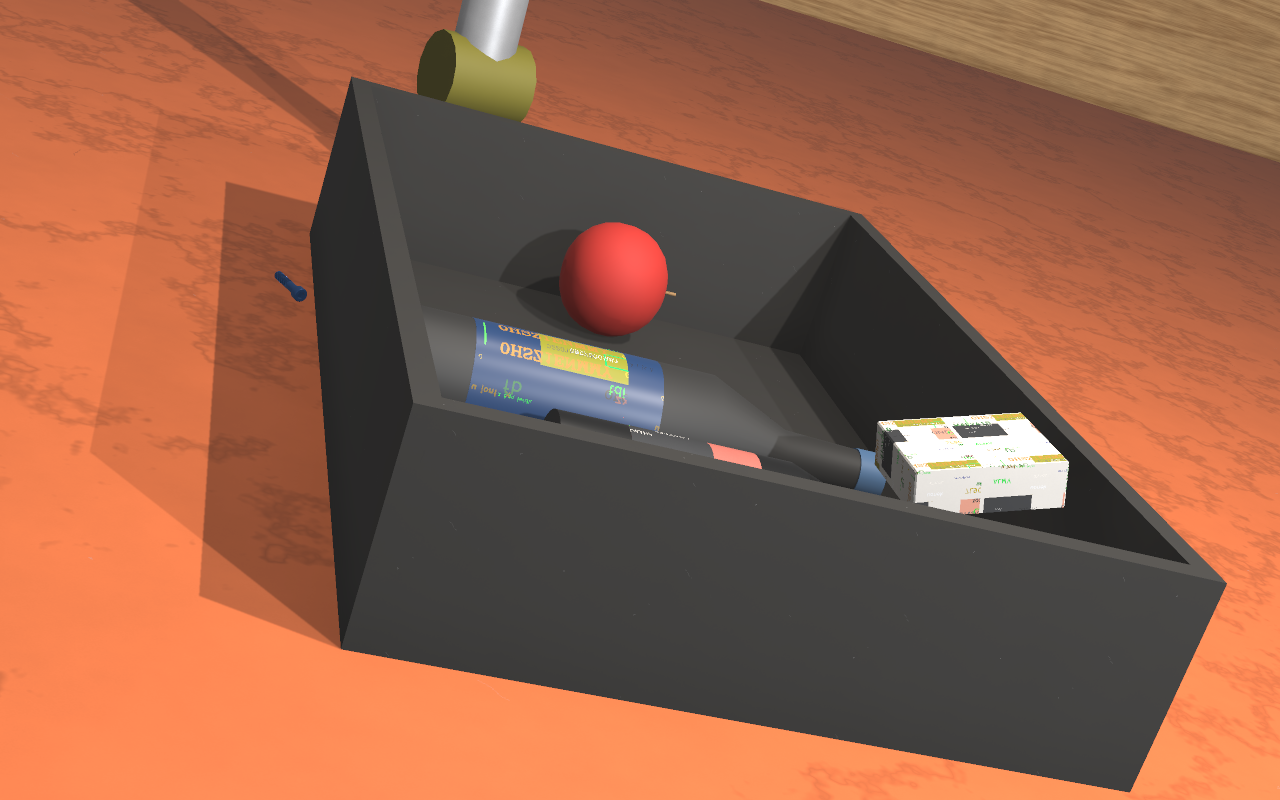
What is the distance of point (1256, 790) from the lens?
3.203 feet

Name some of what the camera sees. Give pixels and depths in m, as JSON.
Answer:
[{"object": "bolt", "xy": [293, 288], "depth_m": 1.213}]

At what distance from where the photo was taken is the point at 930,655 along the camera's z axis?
2.866ft

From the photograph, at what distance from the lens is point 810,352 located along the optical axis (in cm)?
143.3

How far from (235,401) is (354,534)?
8.40 inches

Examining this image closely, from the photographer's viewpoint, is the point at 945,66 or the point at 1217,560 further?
the point at 945,66

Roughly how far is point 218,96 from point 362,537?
919mm

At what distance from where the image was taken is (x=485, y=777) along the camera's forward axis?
2.480ft

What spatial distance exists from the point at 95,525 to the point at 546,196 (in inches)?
23.01

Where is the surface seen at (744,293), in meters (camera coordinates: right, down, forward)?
(0.080, -0.081, 1.425)

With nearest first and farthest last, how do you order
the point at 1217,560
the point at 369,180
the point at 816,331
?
the point at 369,180, the point at 1217,560, the point at 816,331

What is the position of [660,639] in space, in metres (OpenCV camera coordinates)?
(0.009, 0.108, 0.843)

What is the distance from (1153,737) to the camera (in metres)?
0.917

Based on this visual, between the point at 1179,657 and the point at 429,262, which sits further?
the point at 429,262

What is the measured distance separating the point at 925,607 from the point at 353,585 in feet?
0.859

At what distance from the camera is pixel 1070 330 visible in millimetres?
1842

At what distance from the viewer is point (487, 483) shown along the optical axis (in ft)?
2.616

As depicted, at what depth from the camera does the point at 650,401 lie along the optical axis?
1041 millimetres
